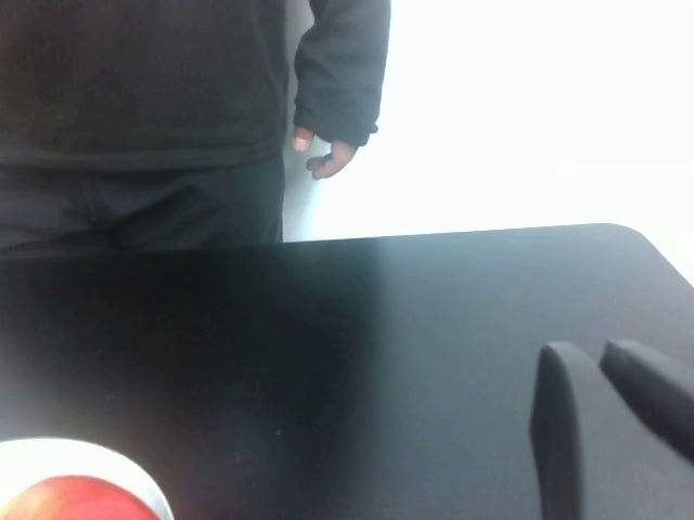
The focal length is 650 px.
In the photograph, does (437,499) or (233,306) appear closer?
(437,499)

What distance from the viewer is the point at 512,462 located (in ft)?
1.05

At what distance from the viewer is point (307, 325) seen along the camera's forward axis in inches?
16.43

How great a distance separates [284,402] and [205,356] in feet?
0.21

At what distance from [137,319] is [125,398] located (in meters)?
0.08

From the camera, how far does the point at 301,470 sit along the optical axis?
1.038 ft

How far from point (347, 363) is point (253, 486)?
3.94 inches

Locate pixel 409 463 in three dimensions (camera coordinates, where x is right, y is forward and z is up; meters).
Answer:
(0.035, 0.319, -0.096)

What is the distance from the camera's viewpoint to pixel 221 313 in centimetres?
43.1

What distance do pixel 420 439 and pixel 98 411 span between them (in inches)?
6.79

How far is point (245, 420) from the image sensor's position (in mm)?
345

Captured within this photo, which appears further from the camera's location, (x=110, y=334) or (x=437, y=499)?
(x=110, y=334)

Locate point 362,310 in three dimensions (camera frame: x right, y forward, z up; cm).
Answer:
(1.7, 43.1, -2.9)

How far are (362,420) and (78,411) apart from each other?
15.3 cm

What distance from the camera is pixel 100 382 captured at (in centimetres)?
37.3

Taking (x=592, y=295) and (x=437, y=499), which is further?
(x=592, y=295)

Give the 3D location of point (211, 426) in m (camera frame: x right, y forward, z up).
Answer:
(-0.066, 0.342, -0.083)

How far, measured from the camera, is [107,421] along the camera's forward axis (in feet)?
1.14

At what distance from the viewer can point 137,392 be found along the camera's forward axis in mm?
365

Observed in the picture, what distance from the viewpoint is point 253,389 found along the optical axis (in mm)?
366

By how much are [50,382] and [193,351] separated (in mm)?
81
